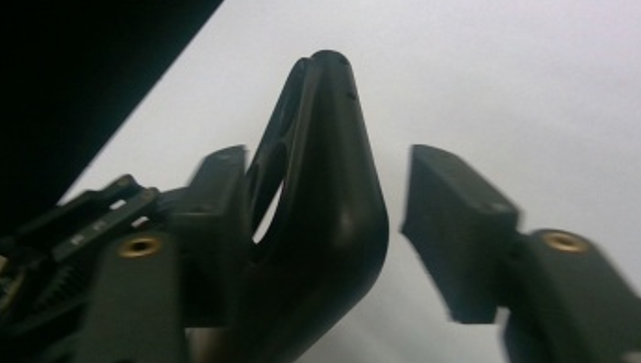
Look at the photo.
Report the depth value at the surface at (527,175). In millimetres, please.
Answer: About 216 mm
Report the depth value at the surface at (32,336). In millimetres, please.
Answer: About 67 mm
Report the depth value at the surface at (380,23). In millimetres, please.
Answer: About 322 mm
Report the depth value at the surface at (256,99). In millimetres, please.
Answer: About 352 mm
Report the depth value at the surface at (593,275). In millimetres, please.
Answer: About 66 mm
